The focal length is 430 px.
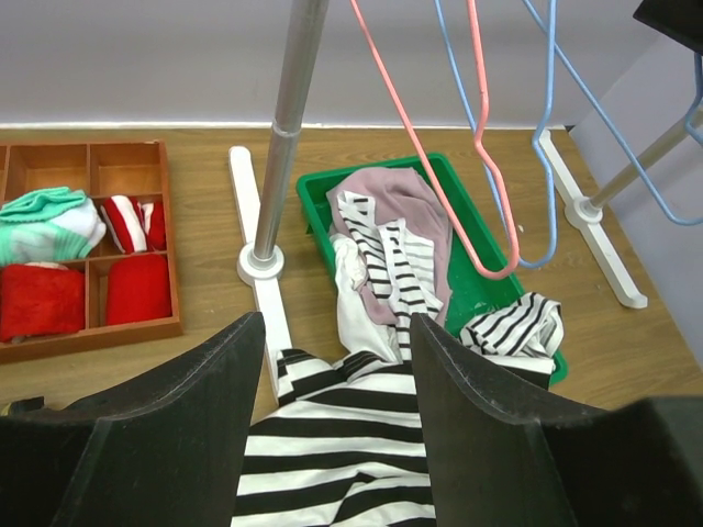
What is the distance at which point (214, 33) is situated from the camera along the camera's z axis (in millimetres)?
545

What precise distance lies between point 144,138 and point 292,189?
226mm

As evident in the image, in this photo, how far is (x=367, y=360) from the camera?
477 millimetres

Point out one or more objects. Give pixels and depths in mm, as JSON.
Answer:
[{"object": "wooden organiser", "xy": [170, 253], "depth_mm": 500}]

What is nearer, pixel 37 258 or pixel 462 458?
pixel 462 458

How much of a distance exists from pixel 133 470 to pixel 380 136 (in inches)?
28.85

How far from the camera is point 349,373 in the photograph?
1.619ft

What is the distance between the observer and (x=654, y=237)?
784mm

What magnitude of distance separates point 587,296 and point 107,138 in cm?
77.2

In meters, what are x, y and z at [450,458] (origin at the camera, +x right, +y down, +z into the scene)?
(0.020, 0.039, 0.089)

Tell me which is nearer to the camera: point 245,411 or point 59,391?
point 245,411

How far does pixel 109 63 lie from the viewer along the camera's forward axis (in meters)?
0.55

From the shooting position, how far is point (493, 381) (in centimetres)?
8.6

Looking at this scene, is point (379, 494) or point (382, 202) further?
point (382, 202)

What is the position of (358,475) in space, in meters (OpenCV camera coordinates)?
(0.004, 0.211, 0.435)

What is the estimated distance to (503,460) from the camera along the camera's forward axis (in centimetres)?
5.8

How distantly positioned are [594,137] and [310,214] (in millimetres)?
666

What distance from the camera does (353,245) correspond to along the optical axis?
547mm
